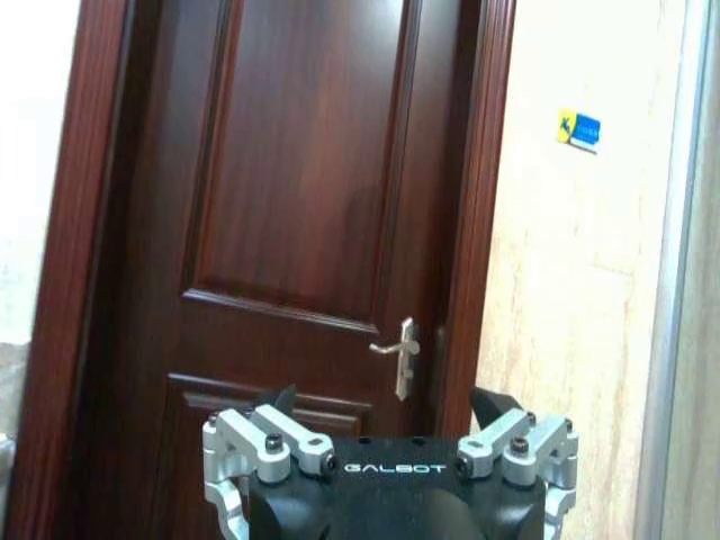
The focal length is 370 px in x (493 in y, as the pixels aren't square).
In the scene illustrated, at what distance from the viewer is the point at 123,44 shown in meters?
0.692

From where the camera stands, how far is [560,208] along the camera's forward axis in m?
0.860

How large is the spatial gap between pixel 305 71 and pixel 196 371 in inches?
21.63

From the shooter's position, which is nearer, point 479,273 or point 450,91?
point 479,273

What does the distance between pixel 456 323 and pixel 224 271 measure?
50.6 centimetres

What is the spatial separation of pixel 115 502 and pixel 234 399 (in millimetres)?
271

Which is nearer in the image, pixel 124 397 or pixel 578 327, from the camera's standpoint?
pixel 124 397

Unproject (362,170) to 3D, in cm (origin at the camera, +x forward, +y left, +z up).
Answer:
(85.8, 0.1, 18.1)

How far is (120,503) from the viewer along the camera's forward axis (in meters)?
0.742

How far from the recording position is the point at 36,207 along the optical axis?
0.684 metres

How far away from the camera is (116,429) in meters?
0.740

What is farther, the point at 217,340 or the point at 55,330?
the point at 217,340

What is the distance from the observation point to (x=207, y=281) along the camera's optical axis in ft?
2.567

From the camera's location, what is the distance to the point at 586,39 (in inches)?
34.65

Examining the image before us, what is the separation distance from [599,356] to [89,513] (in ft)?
3.729

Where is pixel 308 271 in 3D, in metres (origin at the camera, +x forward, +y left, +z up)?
(0.830, 0.122, 0.004)

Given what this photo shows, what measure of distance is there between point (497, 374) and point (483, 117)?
0.429 m

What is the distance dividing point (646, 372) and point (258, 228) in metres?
0.970

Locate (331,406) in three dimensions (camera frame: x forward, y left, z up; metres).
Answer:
(0.835, 0.072, -0.227)

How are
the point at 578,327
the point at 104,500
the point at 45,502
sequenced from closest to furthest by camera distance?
the point at 45,502 < the point at 104,500 < the point at 578,327

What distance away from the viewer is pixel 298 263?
82.5 cm

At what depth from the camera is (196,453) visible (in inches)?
30.37

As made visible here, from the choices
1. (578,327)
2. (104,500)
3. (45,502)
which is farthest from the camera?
(578,327)
